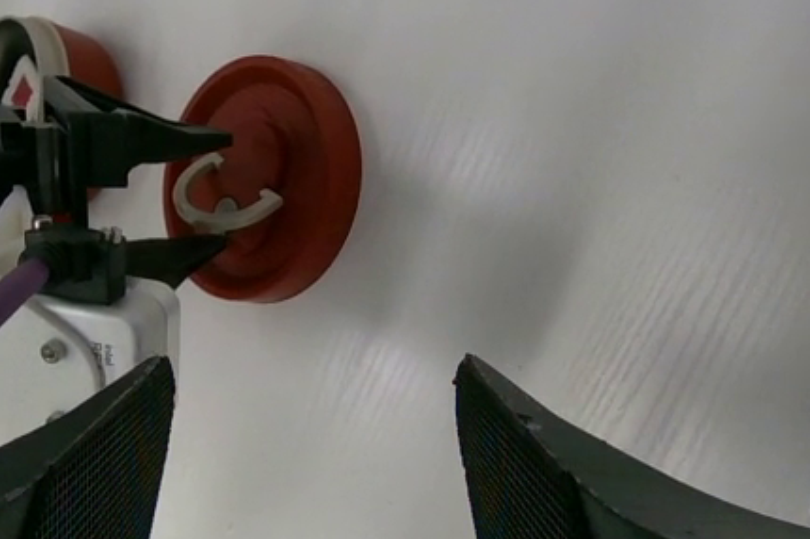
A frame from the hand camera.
Input: what sideways move puts the gripper in line with the red disc lid?
Output: left by 1.0 cm
Input: How far does the TCP still need to travel forward to reach the level of the red disc lid?
(a) 8.7 cm (b) 35.0 cm (c) 4.3 cm (d) 17.4 cm
Output: d
